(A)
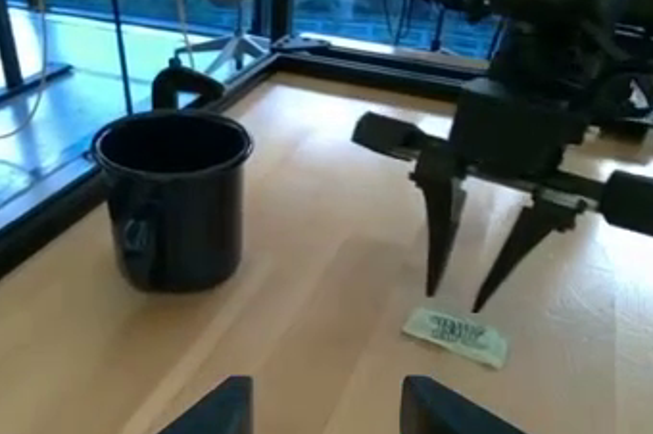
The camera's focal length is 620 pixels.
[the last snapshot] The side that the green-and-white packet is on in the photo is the right.
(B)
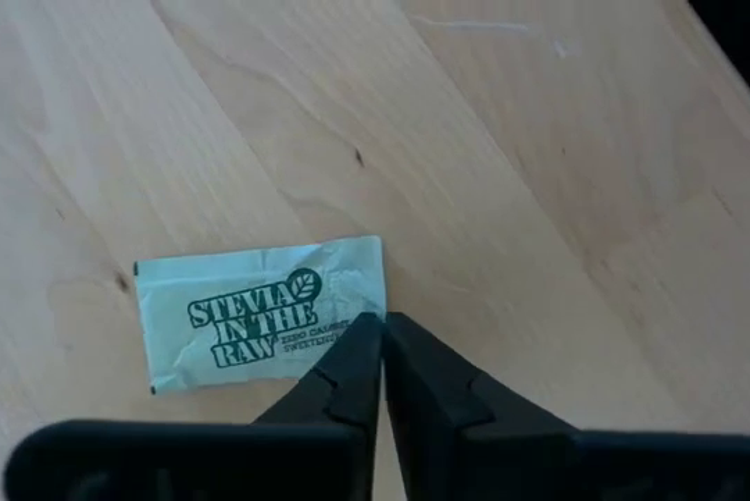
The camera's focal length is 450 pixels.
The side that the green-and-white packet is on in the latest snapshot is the left.
